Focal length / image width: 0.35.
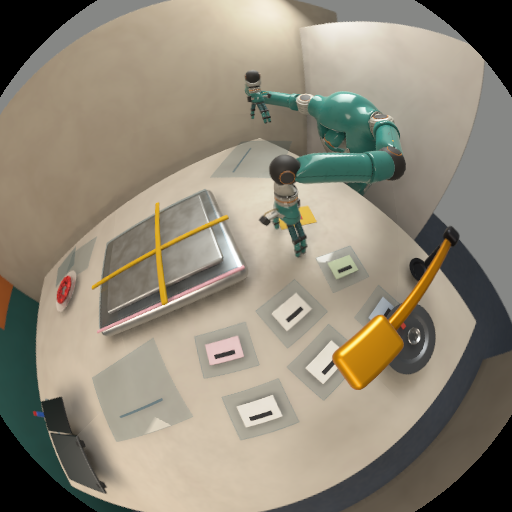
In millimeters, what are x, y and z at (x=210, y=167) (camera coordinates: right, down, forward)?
(-262, -510, 939)

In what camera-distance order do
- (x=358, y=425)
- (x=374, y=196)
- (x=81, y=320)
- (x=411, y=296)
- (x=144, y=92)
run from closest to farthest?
(x=411, y=296), (x=358, y=425), (x=81, y=320), (x=144, y=92), (x=374, y=196)

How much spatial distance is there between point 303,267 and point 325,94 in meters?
1.36

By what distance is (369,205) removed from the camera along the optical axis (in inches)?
24.01

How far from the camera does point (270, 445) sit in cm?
26.0

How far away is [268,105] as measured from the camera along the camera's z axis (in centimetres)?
103.4

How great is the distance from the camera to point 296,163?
34.0 cm

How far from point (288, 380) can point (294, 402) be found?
6.0 cm

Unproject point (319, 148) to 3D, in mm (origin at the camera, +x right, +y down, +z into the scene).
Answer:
(570, -966, 1366)

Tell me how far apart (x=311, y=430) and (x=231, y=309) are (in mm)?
387

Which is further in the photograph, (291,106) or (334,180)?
(291,106)

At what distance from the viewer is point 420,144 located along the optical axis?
571mm

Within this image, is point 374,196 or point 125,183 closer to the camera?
point 125,183

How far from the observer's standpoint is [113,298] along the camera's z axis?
0.45m

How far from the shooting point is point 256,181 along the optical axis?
0.78 metres

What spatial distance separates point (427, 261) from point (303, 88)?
152.9 cm

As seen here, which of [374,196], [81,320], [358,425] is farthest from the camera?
[374,196]

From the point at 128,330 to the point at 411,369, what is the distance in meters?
0.83

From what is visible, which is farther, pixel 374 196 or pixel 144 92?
pixel 374 196

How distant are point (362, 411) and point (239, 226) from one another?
0.68 metres

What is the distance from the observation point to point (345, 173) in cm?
33.0

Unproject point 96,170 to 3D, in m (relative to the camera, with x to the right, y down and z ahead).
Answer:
(-1.026, -0.550, 0.753)

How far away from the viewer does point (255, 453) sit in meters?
0.25
